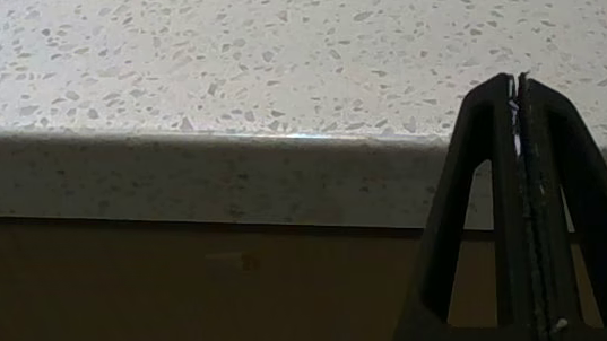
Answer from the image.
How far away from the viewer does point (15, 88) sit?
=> 0.244 meters.
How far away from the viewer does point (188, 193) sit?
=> 0.229 meters.
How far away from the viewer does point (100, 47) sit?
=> 0.254 meters.
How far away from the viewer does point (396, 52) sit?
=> 0.231 meters.
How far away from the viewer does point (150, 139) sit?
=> 0.220 meters.
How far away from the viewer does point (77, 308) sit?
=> 0.292 meters.
